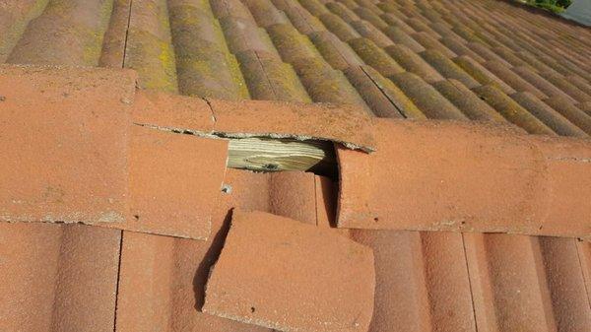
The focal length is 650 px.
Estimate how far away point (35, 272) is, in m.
1.083
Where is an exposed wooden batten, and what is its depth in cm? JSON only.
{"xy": [282, 155], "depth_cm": 123.9}
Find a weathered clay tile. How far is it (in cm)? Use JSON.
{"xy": [511, 109], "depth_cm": 167.7}
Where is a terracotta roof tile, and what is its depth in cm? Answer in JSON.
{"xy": [414, 63], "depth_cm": 185.0}
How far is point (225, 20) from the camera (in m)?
1.761
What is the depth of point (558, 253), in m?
1.322
